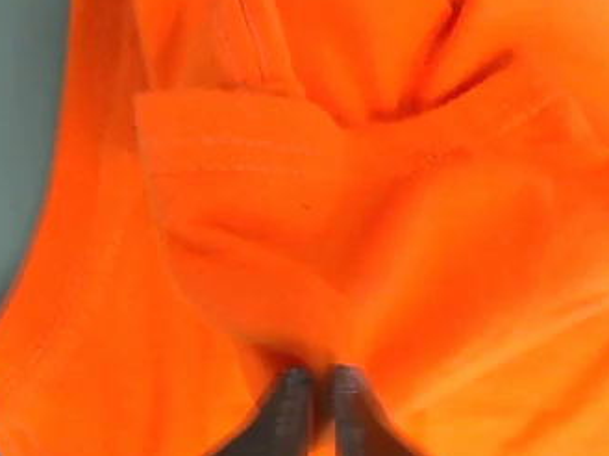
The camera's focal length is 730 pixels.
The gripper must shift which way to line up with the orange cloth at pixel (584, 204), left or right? Right
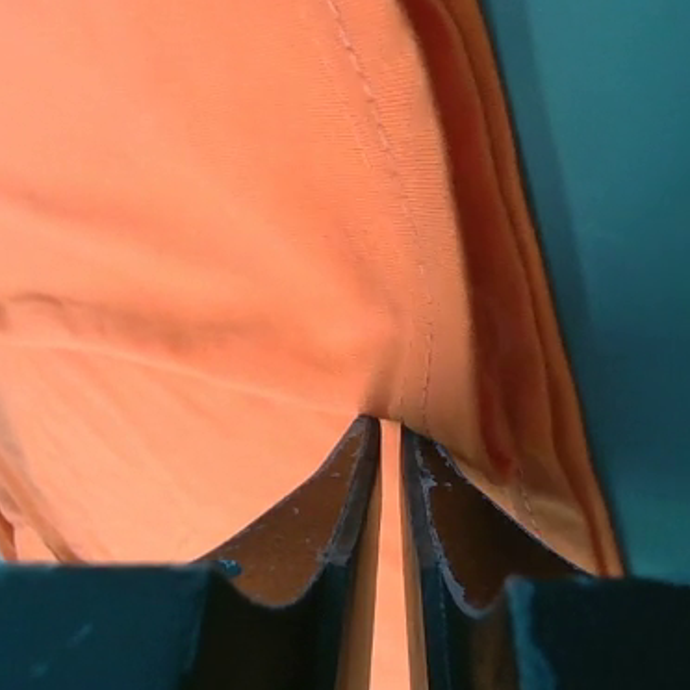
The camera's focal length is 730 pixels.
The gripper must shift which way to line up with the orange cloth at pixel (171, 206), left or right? Left
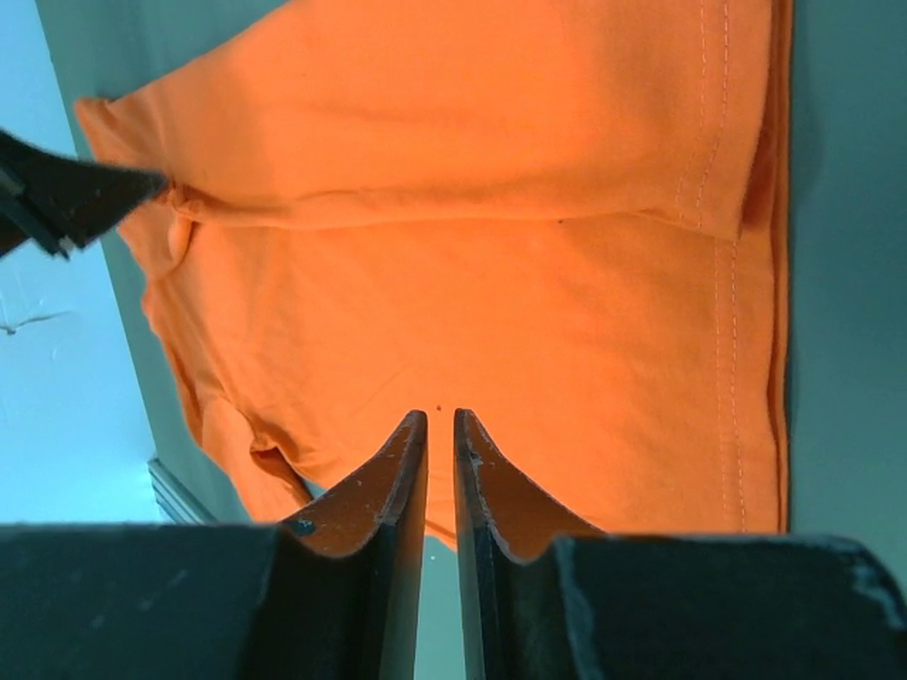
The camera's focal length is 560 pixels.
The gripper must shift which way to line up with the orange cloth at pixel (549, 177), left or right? Right
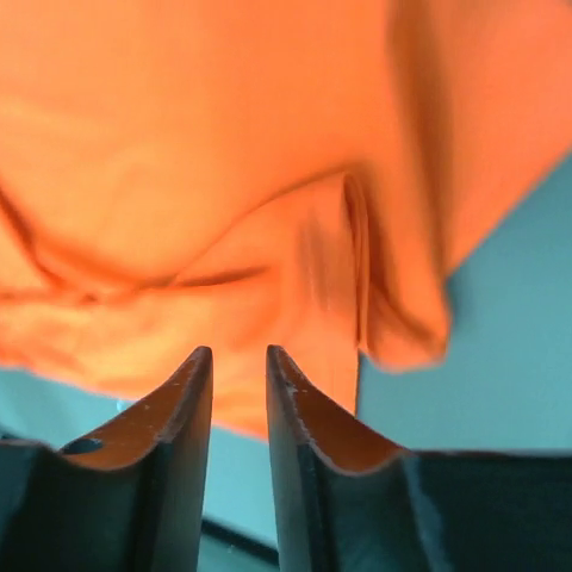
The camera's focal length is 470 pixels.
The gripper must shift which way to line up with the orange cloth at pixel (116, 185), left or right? Left
